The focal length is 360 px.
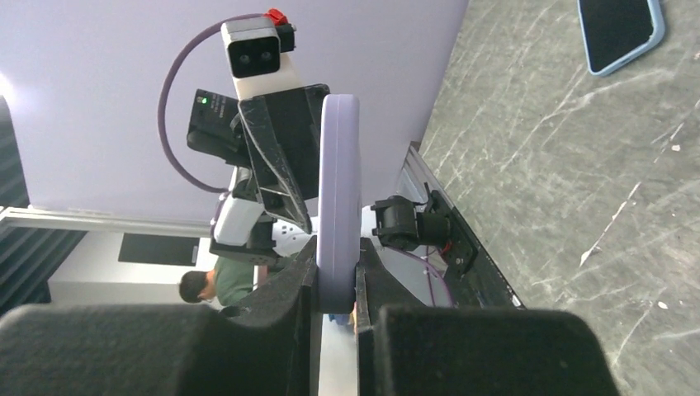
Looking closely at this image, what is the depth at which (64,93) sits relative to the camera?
71.6 centimetres

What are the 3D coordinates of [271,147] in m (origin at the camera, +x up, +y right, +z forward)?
(0.039, -0.068, 0.284)

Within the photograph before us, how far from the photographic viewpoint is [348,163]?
11.4cm

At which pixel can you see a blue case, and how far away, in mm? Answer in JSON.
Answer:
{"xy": [620, 29], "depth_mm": 374}

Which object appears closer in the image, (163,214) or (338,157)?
(338,157)

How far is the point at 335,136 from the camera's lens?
11.7cm

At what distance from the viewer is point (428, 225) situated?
2.154 ft

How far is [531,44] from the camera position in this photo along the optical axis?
0.519 meters

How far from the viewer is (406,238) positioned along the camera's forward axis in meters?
0.621

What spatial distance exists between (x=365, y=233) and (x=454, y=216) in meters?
0.175

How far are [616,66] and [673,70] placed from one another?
0.055 m

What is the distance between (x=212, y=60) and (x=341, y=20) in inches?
10.83

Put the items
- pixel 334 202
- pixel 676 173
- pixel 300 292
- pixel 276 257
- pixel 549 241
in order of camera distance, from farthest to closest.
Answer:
pixel 276 257
pixel 549 241
pixel 676 173
pixel 334 202
pixel 300 292

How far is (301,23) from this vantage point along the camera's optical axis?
0.718 metres

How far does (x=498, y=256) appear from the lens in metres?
0.544

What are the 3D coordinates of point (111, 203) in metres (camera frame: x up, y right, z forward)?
(-0.017, -0.589, 0.855)

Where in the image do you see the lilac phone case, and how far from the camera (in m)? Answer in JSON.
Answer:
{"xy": [340, 181], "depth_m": 0.113}

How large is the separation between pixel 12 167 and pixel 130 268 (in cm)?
116.7

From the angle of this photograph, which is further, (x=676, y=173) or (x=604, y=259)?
(x=604, y=259)
